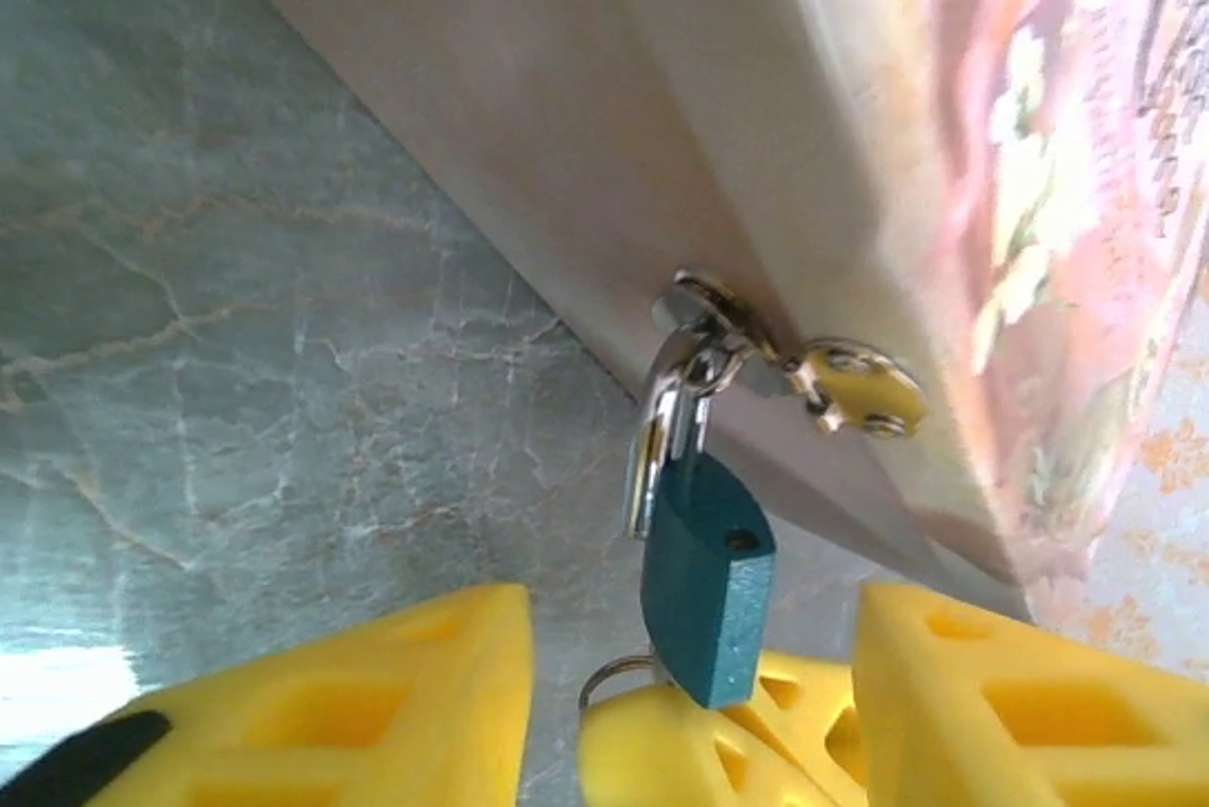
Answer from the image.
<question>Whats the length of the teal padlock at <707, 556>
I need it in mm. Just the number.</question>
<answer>30</answer>
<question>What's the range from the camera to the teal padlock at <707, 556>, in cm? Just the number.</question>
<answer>10.5</answer>
